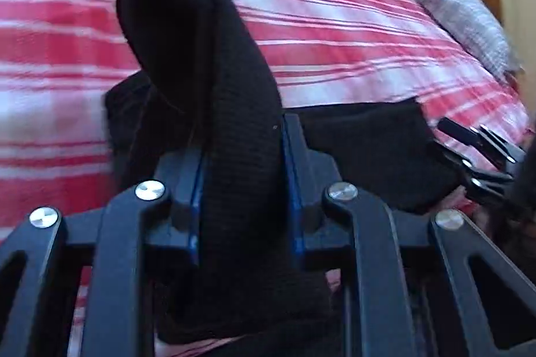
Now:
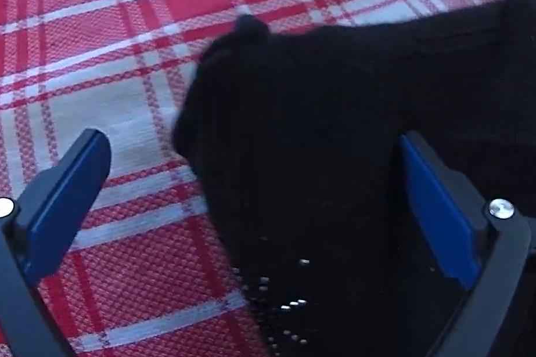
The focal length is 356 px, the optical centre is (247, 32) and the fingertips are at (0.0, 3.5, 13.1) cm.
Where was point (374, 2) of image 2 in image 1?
[287, 81]
